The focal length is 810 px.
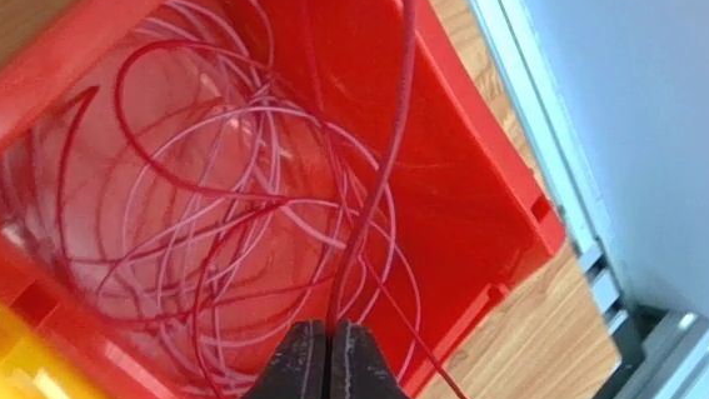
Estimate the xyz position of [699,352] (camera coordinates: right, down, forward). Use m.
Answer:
(0.190, 0.085, 0.445)

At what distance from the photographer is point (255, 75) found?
25.8 centimetres

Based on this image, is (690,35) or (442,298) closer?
(442,298)

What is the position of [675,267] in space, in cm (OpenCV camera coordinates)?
(17.5, 3.7, 44.4)

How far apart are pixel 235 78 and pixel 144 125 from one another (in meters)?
0.033

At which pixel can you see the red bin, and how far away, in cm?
[467, 134], 22.0 cm

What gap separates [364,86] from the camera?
0.238 metres

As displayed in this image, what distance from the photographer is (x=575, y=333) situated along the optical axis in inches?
15.07

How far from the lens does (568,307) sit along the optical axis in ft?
1.234

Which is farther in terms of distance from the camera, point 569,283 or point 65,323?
point 569,283

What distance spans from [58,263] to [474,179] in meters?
0.123

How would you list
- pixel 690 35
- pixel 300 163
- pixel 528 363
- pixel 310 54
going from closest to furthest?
pixel 310 54 < pixel 300 163 < pixel 690 35 < pixel 528 363

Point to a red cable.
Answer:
(407, 33)

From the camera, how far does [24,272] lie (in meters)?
0.153

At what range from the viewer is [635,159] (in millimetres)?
412

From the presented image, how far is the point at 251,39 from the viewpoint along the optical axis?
25.2 centimetres

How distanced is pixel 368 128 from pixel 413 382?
0.084 meters

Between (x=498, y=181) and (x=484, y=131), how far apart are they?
17 mm

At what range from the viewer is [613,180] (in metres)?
0.434
